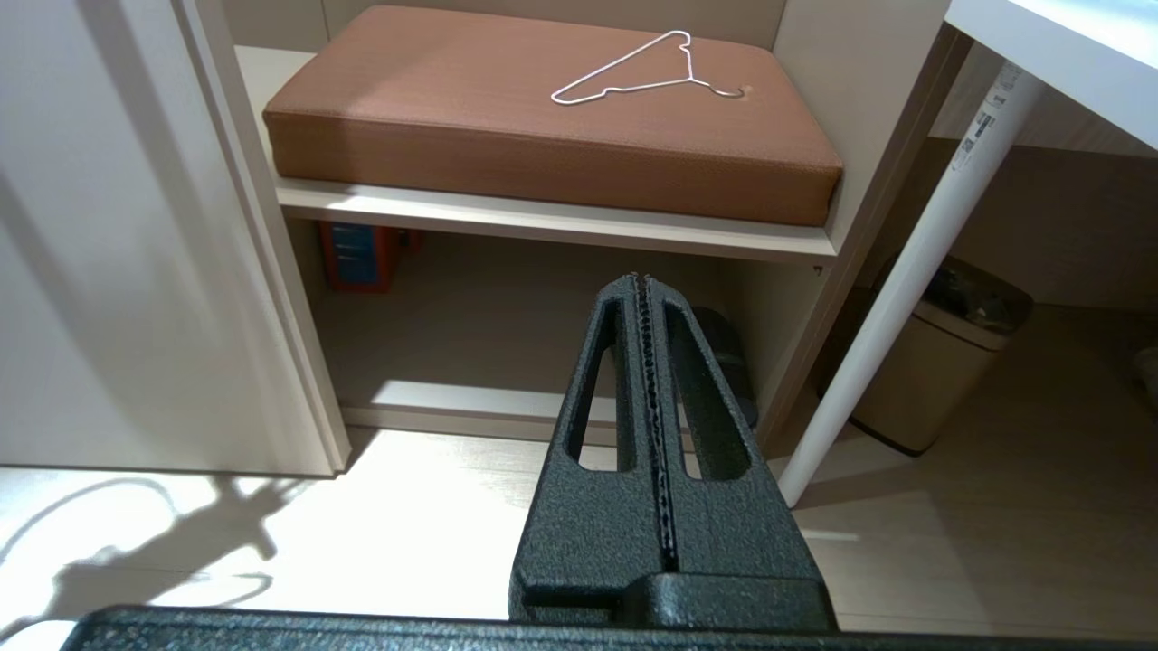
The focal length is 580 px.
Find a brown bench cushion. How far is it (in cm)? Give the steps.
Location: (416, 109)
Opposite edges: (284, 86), (824, 136)
Span in the image = sqrt((824 - 284)^2 + (136 - 86)^2) = 542 px
Real span ≈ 65.5 cm
Depth = focal length * real span / span in the image = 580 * 65.5 / 542 = 70.1 cm
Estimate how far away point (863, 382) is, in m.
0.69
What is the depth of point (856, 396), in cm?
70.6
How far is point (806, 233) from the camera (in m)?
0.71
